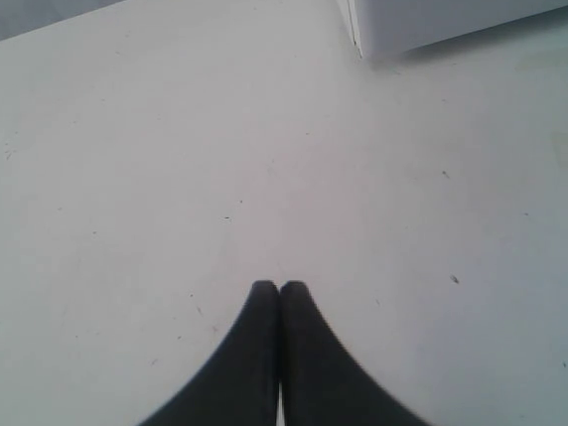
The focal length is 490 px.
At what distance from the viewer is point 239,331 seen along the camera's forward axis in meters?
0.091

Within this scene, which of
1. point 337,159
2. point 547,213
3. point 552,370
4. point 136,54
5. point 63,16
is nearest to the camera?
point 552,370

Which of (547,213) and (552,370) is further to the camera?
(547,213)

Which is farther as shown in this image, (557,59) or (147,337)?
(557,59)

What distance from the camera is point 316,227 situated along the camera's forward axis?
0.328 metres

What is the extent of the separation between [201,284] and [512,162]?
0.720 feet

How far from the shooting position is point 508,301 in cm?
26.0

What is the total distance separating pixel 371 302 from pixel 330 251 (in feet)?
0.151

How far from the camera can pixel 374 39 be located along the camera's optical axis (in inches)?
15.71

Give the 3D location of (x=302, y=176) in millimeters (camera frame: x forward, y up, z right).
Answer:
(366, 28, 14)

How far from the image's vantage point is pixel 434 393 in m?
0.236

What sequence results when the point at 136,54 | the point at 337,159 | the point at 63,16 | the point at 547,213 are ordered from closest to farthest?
the point at 547,213 → the point at 337,159 → the point at 136,54 → the point at 63,16

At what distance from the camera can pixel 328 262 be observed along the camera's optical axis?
0.997 ft

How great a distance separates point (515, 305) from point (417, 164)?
122mm

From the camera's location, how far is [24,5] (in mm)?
735

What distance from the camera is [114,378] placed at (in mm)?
277

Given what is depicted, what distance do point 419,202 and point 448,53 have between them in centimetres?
17.3

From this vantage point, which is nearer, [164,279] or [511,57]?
[164,279]

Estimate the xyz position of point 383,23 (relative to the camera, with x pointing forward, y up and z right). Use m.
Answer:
(0.390, 0.153, 0.080)

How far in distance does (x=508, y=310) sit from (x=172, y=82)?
0.385 m

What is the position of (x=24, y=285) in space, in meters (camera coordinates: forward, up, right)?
(0.357, -0.052, -0.189)

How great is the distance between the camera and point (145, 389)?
0.268 metres
